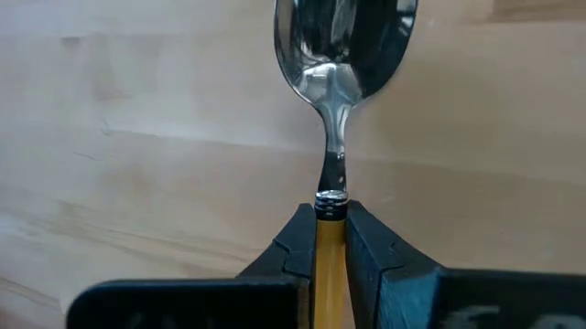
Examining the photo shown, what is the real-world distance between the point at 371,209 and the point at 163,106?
10.2 cm

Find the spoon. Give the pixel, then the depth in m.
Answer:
(343, 55), 0.097 m

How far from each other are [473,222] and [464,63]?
0.172 feet

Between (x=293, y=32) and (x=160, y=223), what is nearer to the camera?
(x=293, y=32)

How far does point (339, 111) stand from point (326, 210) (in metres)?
0.034

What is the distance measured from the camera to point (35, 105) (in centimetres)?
16.8

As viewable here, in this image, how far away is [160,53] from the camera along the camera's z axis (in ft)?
0.423

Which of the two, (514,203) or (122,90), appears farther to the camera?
(122,90)

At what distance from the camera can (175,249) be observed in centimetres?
15.4

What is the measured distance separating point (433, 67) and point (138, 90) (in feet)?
0.414

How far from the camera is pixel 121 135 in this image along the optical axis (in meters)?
0.149

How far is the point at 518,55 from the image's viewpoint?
0.280 ft

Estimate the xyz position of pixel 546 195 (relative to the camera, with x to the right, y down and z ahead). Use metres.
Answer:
(0.077, 0.009, 0.091)

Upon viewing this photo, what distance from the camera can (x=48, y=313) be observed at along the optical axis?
0.714 feet

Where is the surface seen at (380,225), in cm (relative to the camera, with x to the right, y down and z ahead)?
(2.4, 1.7, 8.7)

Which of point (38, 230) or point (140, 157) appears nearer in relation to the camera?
point (140, 157)

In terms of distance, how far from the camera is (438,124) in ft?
0.318

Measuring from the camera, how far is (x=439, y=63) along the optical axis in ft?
0.305
